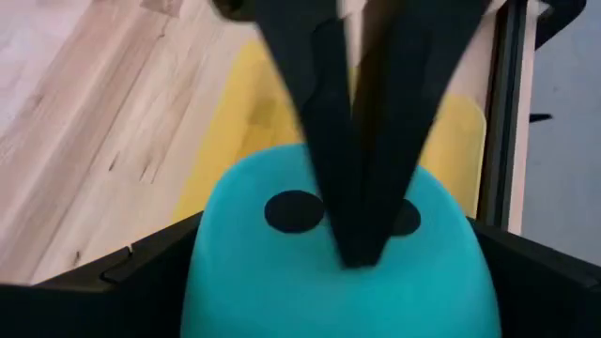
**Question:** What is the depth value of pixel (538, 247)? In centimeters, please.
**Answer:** 7.6 centimeters

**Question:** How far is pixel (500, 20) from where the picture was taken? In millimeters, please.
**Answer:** 325 millimeters

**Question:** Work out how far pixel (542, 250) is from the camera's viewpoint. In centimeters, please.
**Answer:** 7.4 centimeters

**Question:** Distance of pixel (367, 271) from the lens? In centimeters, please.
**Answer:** 7.2 centimeters

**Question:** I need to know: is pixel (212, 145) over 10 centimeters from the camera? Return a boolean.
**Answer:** True

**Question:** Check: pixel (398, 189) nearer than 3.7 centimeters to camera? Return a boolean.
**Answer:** False

